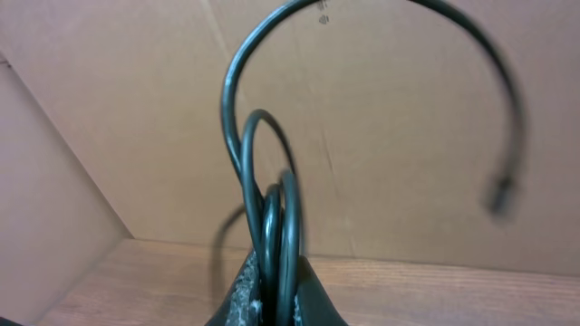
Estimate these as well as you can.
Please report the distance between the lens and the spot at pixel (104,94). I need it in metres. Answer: 0.704
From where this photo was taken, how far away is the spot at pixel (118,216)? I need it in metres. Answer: 1.091
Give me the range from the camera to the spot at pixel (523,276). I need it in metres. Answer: 0.534
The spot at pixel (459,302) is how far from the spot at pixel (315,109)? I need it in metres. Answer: 0.439
